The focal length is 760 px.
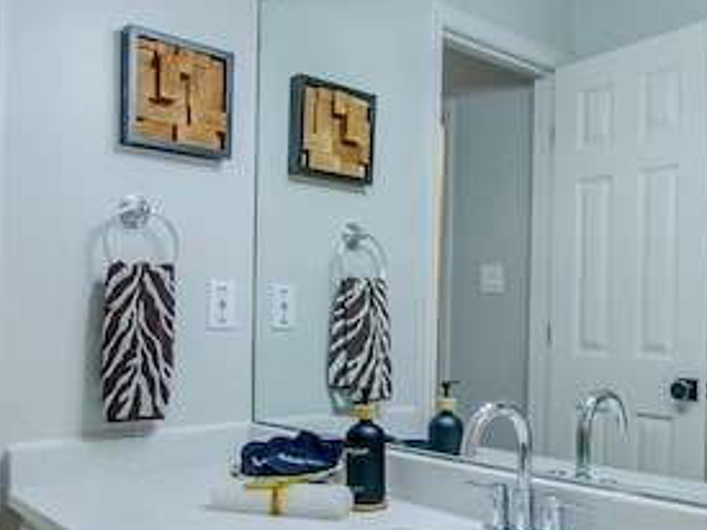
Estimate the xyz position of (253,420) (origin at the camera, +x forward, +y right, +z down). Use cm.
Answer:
(187, -24, 39)

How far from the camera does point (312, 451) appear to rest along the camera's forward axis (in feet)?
4.98

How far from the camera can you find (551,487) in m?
1.20

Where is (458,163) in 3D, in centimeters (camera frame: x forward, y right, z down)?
(154, 22, -20)

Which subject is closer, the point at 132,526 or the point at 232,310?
the point at 132,526

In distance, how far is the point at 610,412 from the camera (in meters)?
1.21

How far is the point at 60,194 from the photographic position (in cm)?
163

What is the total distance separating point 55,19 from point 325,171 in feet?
2.11

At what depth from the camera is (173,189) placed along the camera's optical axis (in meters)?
1.79

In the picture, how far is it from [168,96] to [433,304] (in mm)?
761

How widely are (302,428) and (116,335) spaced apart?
0.48 m

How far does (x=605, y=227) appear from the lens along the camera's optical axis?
1.25 metres

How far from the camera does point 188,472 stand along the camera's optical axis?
5.64ft

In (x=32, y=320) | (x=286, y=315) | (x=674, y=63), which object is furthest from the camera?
(x=286, y=315)

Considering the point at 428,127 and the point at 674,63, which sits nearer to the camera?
the point at 674,63

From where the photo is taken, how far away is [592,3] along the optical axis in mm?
1296

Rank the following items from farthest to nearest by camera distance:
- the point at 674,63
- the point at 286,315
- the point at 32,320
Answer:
the point at 286,315
the point at 32,320
the point at 674,63

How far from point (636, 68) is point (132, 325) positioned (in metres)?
1.10

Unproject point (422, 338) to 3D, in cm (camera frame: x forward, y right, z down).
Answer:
(160, 15, 16)

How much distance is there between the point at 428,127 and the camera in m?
1.63

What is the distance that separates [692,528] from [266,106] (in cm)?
139

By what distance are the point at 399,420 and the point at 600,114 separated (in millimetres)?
745

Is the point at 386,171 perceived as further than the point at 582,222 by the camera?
Yes
